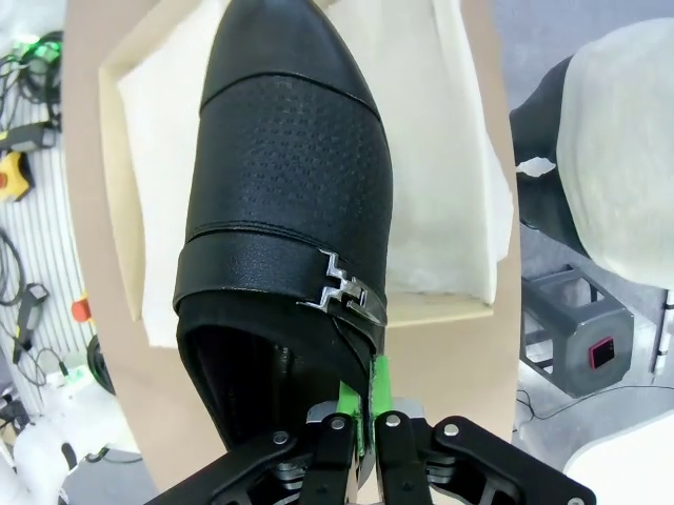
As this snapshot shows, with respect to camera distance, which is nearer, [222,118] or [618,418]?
[222,118]

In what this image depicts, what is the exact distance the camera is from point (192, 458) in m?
0.527

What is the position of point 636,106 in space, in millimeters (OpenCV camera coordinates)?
(309, -160, 280)

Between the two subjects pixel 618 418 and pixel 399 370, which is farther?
pixel 618 418

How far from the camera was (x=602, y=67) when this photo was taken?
12.91 inches

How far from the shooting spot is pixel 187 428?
0.514 metres

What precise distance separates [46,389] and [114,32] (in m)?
0.750

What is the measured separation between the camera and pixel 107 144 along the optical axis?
0.402 m

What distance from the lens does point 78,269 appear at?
613 mm

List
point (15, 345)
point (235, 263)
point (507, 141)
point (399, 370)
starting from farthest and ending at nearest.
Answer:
point (15, 345)
point (399, 370)
point (507, 141)
point (235, 263)

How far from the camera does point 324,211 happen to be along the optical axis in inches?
5.09

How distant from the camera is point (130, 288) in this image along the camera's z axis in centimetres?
43.4

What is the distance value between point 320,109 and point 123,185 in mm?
391

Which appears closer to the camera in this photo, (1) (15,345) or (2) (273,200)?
(2) (273,200)

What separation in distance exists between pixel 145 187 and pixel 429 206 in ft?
1.057

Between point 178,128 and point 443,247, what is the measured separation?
0.950 ft

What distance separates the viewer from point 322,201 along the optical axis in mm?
130

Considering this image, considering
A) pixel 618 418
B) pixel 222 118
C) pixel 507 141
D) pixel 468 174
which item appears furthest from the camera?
pixel 618 418

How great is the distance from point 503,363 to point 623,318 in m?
0.749

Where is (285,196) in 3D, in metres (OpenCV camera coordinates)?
(-0.017, -0.022, 0.126)

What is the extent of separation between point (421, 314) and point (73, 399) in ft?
2.139

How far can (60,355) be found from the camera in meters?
0.648

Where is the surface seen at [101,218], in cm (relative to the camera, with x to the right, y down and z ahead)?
(-32.8, -6.1, 46.1)
